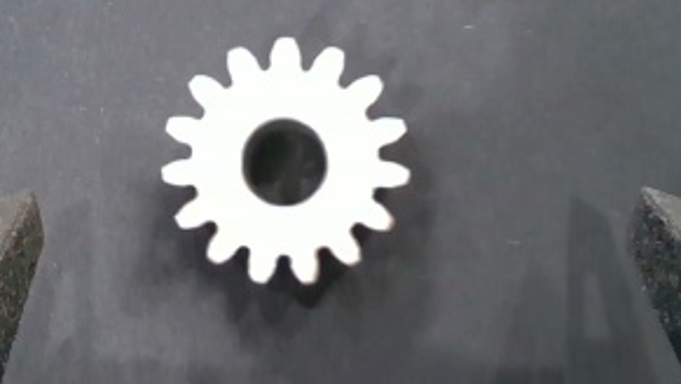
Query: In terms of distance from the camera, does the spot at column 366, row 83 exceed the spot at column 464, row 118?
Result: no
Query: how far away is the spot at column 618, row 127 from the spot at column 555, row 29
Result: Estimated: 0.023 m.
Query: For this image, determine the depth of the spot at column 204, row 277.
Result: Looks like 0.155 m.
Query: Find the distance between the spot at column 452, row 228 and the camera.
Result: Looks like 0.157 m.
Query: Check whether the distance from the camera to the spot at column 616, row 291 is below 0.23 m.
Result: yes
